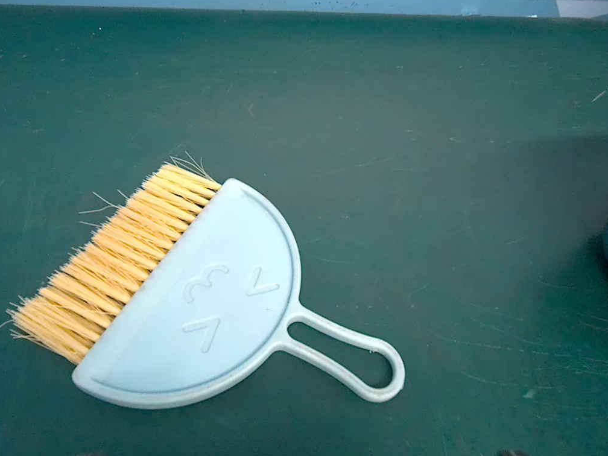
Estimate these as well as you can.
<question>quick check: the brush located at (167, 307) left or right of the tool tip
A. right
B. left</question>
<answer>B.</answer>
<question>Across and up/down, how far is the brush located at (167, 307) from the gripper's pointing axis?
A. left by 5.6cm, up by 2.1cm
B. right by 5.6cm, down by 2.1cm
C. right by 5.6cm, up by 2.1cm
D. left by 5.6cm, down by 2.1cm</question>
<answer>D.</answer>
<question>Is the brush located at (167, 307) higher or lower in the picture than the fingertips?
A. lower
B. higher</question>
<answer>B.</answer>
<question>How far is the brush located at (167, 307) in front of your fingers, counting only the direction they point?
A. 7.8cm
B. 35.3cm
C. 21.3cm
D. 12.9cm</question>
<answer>A.</answer>
